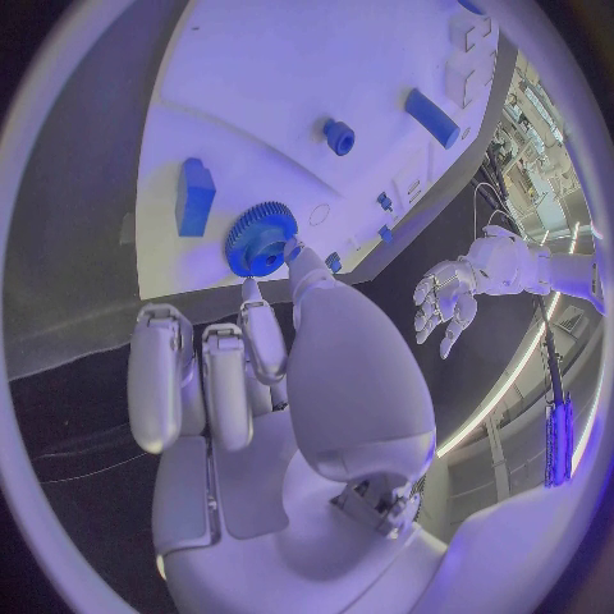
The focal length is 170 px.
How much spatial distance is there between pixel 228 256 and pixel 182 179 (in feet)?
0.195

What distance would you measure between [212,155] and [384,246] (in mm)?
419

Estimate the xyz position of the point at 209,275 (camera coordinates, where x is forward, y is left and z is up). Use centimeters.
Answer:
(13.1, 7.6, 2.1)

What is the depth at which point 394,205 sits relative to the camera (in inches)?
9.13

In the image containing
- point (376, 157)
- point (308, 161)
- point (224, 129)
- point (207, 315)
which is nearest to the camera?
point (224, 129)

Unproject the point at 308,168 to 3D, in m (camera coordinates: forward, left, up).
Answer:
(0.091, -0.005, 0.067)

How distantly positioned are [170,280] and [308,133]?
12.1 cm

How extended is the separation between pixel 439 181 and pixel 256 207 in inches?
14.70

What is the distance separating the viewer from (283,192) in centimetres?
11.2

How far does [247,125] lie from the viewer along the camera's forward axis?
0.055 m

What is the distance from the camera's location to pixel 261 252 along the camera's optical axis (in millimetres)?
117

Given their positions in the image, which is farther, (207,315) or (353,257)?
(353,257)

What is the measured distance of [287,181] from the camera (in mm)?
105

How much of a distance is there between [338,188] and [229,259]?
9.3cm

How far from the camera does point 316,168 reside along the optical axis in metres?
0.094

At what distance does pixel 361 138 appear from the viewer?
88 mm

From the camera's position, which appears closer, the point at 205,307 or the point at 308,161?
the point at 308,161

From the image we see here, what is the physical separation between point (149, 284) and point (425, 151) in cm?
30.3

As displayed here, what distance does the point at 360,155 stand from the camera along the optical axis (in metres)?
0.101

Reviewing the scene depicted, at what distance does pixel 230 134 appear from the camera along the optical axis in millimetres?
63

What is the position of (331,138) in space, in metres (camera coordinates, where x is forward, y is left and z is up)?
(0.069, -0.015, 0.066)

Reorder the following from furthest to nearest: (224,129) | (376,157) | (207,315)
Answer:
(207,315) > (376,157) > (224,129)

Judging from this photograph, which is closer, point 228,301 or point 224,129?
point 224,129
